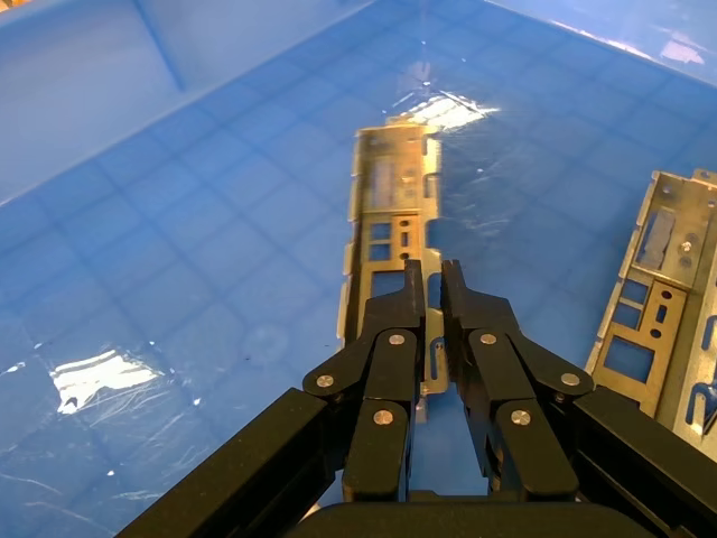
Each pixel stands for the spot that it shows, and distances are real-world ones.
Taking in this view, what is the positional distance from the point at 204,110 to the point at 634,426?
26.2 centimetres

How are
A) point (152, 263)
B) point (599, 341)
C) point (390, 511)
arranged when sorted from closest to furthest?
point (390, 511) → point (599, 341) → point (152, 263)

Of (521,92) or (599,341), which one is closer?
(599,341)

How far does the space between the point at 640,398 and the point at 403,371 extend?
0.309 ft

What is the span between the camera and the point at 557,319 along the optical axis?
174 mm

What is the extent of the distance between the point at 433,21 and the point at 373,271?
201mm

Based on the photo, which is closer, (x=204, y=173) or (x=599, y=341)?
(x=599, y=341)

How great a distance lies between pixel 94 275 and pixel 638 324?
0.22 m

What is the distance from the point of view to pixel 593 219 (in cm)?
19.8

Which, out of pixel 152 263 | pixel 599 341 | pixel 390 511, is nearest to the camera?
pixel 390 511

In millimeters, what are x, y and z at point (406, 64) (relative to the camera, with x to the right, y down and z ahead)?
(28, -118, 280)

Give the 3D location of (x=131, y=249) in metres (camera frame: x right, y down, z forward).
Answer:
(-0.099, -0.009, 0.224)

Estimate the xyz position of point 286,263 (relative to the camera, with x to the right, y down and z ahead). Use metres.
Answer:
(-0.030, -0.002, 0.207)

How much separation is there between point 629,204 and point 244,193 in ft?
0.57

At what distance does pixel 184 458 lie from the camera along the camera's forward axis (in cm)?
16.5

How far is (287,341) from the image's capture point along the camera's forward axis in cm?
18.5

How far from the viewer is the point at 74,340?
0.20 m

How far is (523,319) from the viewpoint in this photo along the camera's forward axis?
0.18 meters

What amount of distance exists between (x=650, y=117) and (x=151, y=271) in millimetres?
244

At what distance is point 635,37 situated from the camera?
0.26 metres

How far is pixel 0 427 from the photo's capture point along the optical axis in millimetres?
182

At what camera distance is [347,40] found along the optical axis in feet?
0.99
